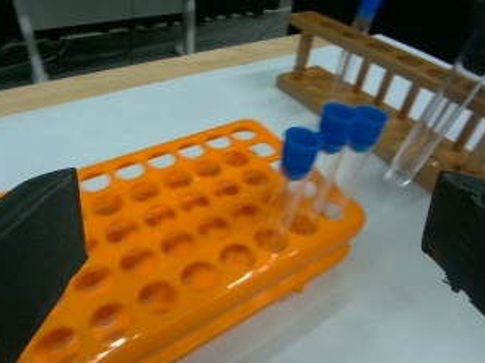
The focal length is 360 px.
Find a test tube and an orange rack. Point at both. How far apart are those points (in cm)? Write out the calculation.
Test tube: pixel (301, 145), depth ≈ 14.9 cm
Orange rack: pixel (178, 277), depth ≈ 17.1 cm
Offset across the image ≈ 8.3 cm
Depth offset = 17.1 - 14.9 = 2.2 cm
Total distance = √(offset across the image² + depth offset²) = √(8.3² + 2.2²) = 8.6 cm
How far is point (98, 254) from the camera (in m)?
0.178
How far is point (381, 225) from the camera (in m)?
0.270
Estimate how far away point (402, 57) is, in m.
0.305
